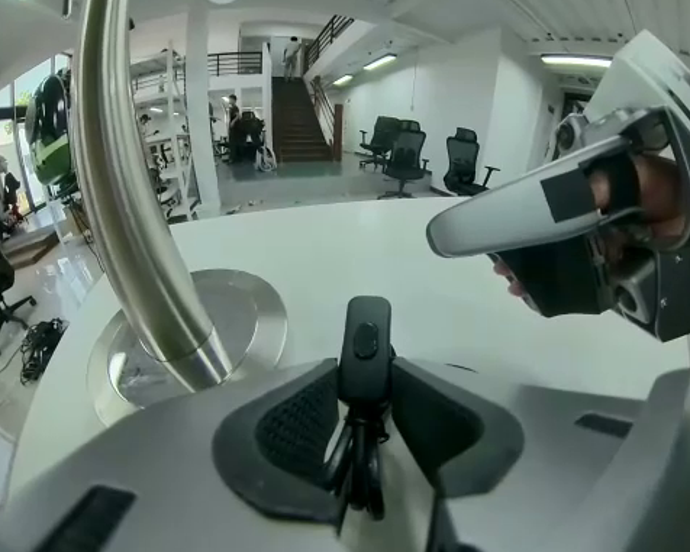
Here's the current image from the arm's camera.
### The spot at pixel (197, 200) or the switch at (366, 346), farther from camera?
spot at pixel (197, 200)

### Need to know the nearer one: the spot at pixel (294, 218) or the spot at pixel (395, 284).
spot at pixel (395, 284)

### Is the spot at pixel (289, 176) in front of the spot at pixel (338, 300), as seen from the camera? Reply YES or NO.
NO

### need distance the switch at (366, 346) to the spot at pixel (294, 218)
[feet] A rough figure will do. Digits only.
1

